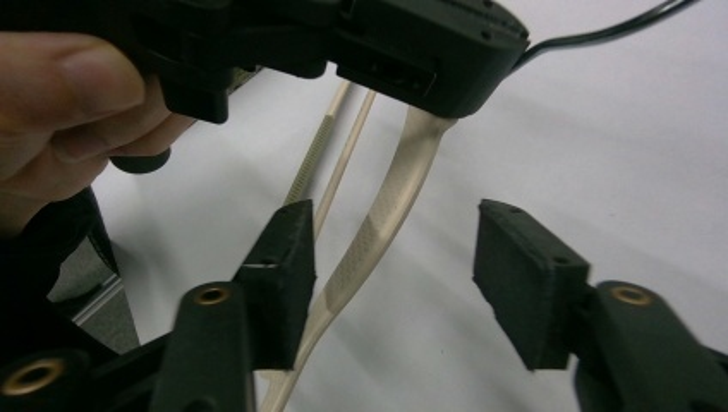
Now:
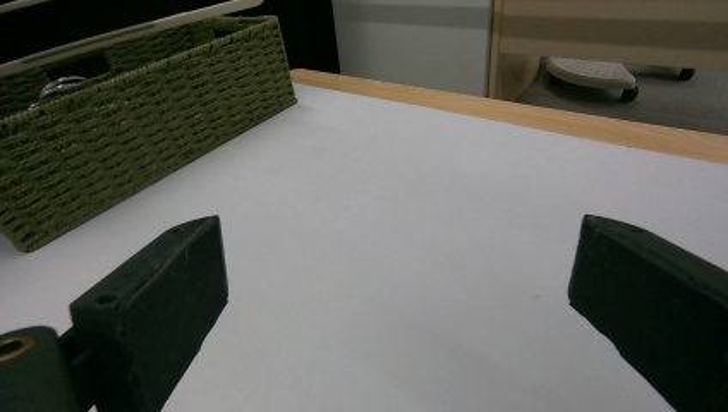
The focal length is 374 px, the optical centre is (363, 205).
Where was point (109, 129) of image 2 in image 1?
out of view
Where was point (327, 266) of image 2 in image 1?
[586, 152]
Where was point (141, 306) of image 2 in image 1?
on the gripper
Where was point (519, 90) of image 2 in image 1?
out of view
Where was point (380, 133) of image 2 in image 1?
out of view
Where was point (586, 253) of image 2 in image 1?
on the gripper
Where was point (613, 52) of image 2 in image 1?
out of view
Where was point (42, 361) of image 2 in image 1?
on the gripper
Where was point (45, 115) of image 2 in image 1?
out of view
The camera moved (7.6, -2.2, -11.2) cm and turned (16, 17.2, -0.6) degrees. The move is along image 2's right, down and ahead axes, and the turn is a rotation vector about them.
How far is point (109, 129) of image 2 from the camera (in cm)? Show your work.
In image 1: out of view, so can't triangulate
Estimated depth ≈ 38.5 cm
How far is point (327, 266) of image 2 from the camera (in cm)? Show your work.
In image 1: (586, 152)
Lens distortion: small
With the camera's turn undone = (586, 152) rotated by (-16, -17.2, 0.6) degrees = (453, 259)
Disparity in x = 453 − 327 = 126 px
Pixels from centre = 453 − 363 = 90 px
Depth = (focal length × move right − pixels from centre × move ahead) / disparity = (374 × 7.6 − 90 × (-11.2)) / 126 = (2842.4 − (-1008)) / 126 = 3850.4 / 126 = 30.6 cm
